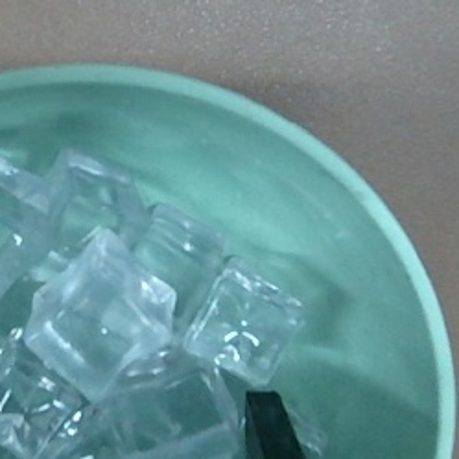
The width of the ice is 3 cm.
